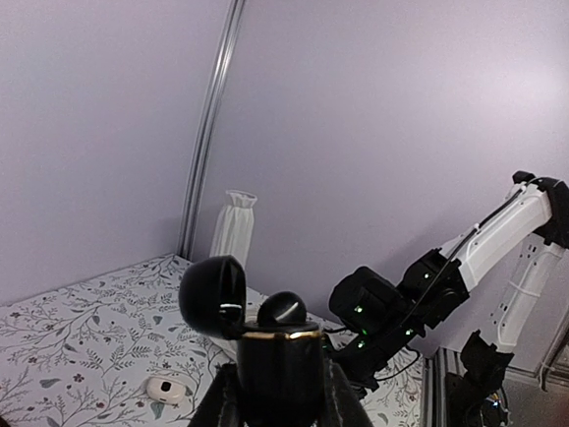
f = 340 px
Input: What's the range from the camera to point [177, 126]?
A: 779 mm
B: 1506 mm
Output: A
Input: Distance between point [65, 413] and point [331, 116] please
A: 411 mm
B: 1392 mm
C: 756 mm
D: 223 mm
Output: C
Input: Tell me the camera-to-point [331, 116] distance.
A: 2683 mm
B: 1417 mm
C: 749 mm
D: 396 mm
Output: C
